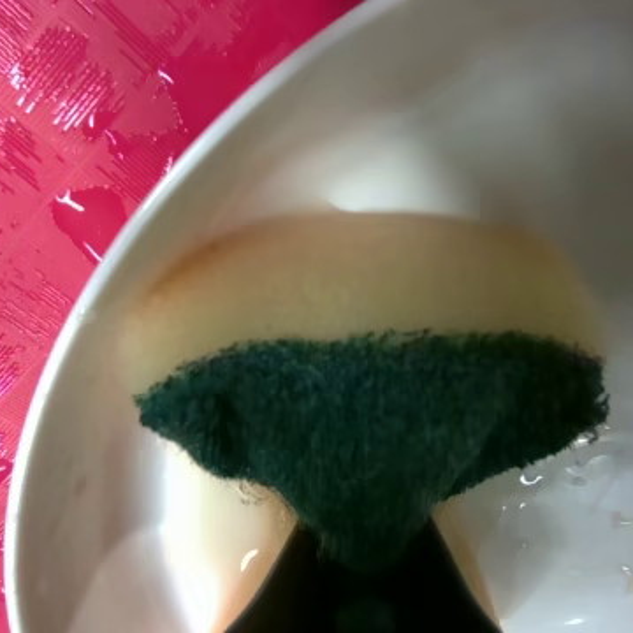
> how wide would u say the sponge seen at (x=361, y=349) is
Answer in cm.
approximately 5.6 cm
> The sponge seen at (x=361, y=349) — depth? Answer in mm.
approximately 70 mm
